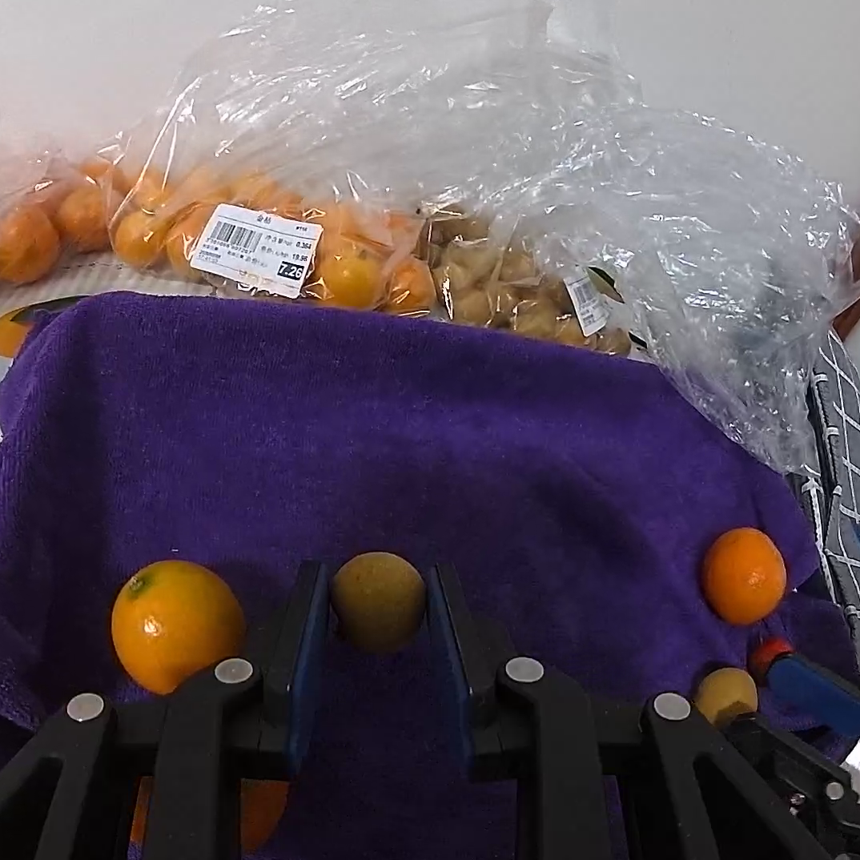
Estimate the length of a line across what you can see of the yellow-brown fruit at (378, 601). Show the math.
Actual size: about 2.6 cm
Edge pixels: (378, 552), (378, 653)
Apparent size = 653 - 552 = 101 px
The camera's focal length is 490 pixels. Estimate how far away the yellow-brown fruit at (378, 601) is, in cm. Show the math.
Depth = focal length * actual size / apparent size = 490 * 2.6 / 101 = 12.6 cm
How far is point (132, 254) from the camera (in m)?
0.21
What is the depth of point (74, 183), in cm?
20.5
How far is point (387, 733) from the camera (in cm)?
12.0
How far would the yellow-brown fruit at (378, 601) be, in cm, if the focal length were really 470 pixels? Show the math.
Depth = focal length * actual size / apparent size = 470 * 2.6 / 101 = 12.1 cm
